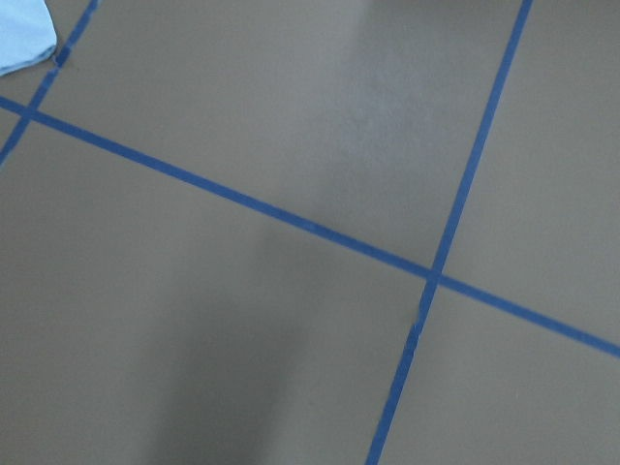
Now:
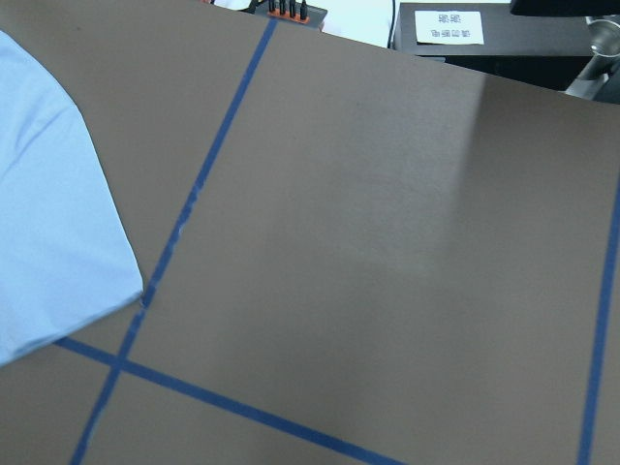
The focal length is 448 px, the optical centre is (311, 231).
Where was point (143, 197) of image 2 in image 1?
out of view
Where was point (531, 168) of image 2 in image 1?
out of view
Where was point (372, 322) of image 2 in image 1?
[280, 97]
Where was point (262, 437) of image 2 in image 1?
[164, 186]
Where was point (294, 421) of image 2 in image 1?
[196, 175]
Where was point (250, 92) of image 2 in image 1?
out of view
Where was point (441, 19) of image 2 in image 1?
out of view
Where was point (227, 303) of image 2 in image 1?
[141, 69]
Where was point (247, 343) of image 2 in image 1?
[158, 105]
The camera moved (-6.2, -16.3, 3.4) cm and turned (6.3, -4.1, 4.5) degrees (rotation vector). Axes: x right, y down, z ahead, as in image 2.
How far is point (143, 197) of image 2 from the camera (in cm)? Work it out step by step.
In image 1: out of view, so can't triangulate
Depth ≈ 45.6 cm
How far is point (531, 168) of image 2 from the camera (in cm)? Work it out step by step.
In image 1: out of view, so can't triangulate
Depth ≈ 45.2 cm
